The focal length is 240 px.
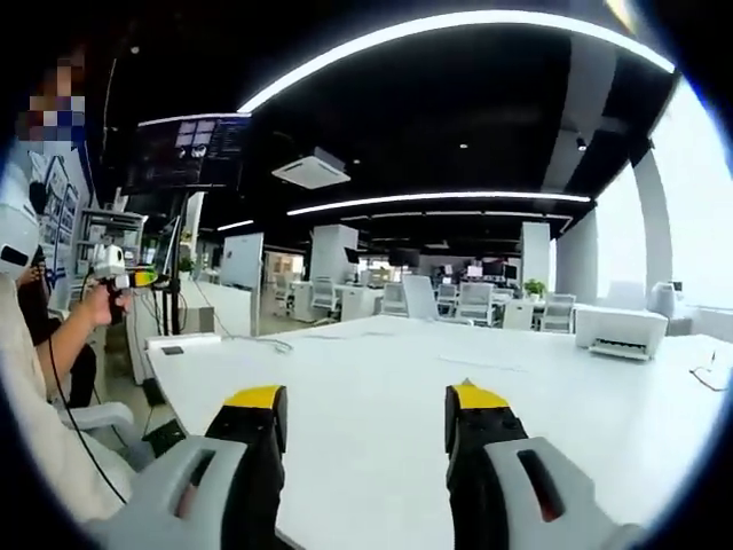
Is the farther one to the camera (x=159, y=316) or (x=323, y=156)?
(x=323, y=156)

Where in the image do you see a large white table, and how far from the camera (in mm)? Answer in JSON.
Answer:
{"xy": [377, 377], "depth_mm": 472}

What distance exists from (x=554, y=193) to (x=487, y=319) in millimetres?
2700

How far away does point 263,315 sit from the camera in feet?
15.06

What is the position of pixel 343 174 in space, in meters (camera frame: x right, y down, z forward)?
(-0.343, -1.560, 3.389)

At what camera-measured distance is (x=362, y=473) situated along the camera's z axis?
0.629 ft

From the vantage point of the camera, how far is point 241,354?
50.2cm

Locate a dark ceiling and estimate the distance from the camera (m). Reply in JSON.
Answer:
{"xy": [458, 125], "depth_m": 2.305}

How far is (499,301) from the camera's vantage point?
291.9 centimetres

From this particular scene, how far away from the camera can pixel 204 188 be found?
75.2cm

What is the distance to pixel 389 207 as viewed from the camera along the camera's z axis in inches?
187.49

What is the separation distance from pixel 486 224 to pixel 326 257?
367.2 centimetres

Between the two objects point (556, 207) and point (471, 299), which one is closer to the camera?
point (471, 299)

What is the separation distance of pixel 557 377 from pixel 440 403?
33.2cm

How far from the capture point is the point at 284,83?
1.48 metres

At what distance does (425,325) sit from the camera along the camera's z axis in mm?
1090

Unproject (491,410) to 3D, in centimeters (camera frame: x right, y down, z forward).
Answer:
(5.0, 5.2, 7.5)

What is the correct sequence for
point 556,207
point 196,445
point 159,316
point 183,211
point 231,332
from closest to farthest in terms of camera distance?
point 196,445 < point 183,211 < point 159,316 < point 231,332 < point 556,207

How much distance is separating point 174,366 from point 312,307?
13.502ft
